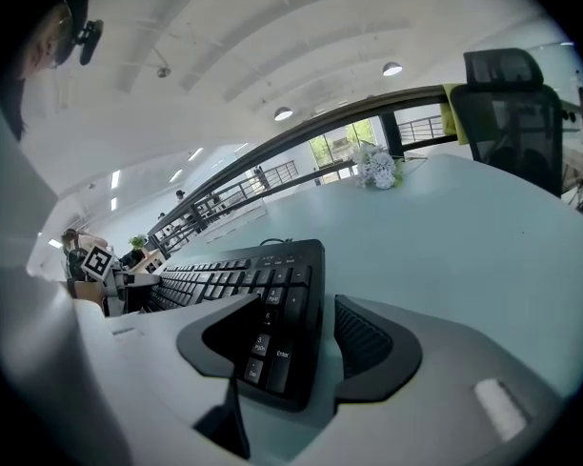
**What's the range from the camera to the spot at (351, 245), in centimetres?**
Estimated at 18.4 centimetres.

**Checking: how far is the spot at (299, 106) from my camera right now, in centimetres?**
407.4 centimetres or so.

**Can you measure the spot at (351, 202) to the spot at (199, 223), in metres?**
They're about 1.190 metres apart.

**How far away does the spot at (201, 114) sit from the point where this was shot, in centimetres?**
Somewhere near 232.9 centimetres.

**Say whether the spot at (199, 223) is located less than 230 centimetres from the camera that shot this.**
yep

